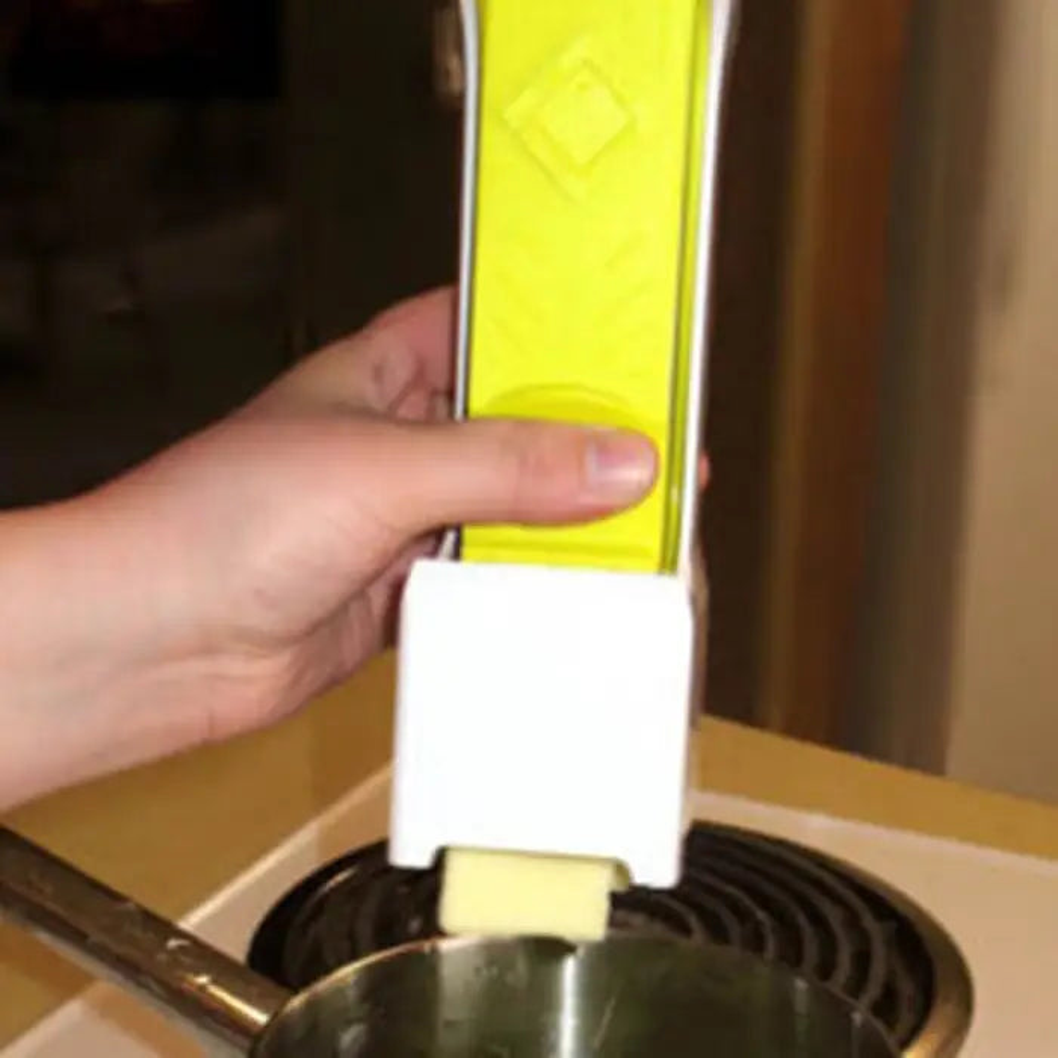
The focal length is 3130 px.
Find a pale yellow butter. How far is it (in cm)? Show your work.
Pixel: (526, 895)
Edge pixels: (442, 892), (623, 887)
Apparent span = sqrt((623 - 442)^2 + (892 - 887)^2) = 181 px
Actual span ≈ 3.9 cm
Depth = focal length * actual span / apparent span = 3130 * 3.9 / 181 = 67.4 cm
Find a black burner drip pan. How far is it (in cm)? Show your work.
Pixel: (703, 909)
Edge pixels: (280, 903), (957, 951)
Apparent span = sqrt((957 - 280)^2 + (951 - 903)^2) = 679 px
Actual span ≈ 18.5 cm
Depth = focal length * actual span / apparent span = 3130 * 18.5 / 679 = 85.3 cm
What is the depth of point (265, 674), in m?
0.865
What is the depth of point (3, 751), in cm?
79.4
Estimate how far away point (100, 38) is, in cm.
91.3
